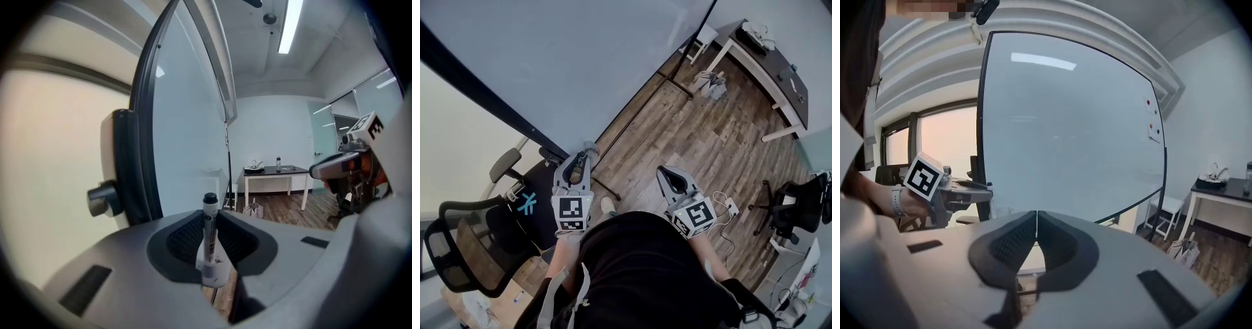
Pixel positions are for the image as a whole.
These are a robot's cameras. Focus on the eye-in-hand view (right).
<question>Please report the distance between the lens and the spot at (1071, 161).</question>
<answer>Approximately 14.5 inches.</answer>
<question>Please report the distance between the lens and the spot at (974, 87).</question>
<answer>Approximately 27.4 inches.</answer>
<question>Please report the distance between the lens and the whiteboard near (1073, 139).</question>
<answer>Approximately 14.4 inches.</answer>
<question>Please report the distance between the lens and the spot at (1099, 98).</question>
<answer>Approximately 15.4 inches.</answer>
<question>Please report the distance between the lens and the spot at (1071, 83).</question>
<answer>Approximately 13.9 inches.</answer>
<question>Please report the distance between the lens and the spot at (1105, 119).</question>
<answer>Approximately 15.9 inches.</answer>
